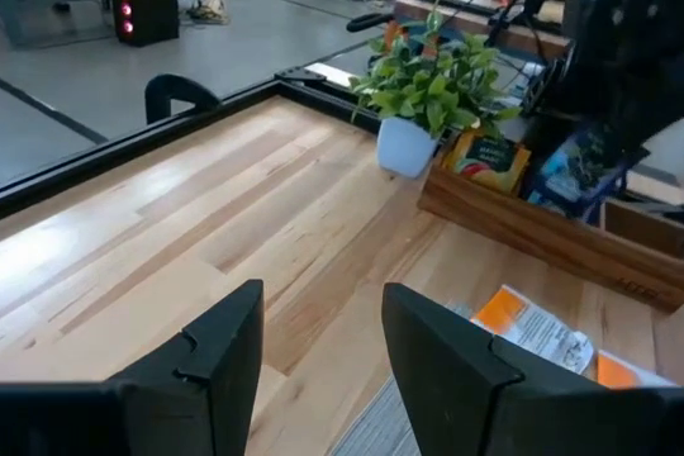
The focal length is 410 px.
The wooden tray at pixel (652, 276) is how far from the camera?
36 cm
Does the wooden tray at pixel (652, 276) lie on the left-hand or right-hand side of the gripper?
right
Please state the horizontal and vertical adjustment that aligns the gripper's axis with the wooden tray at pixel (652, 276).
30 cm to the right, then 10 cm down
